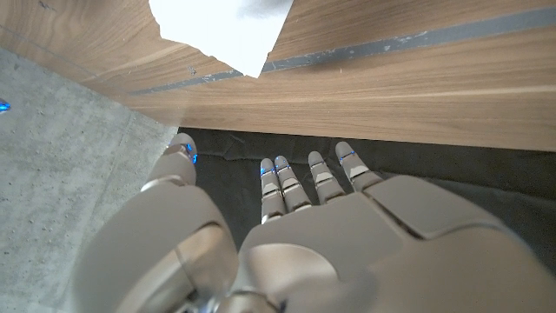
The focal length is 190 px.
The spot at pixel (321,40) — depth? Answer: I'd say 23.0 centimetres.
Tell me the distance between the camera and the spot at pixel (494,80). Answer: 21.6 centimetres from the camera.
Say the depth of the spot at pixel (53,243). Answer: The camera is 72.1 centimetres from the spot at pixel (53,243).
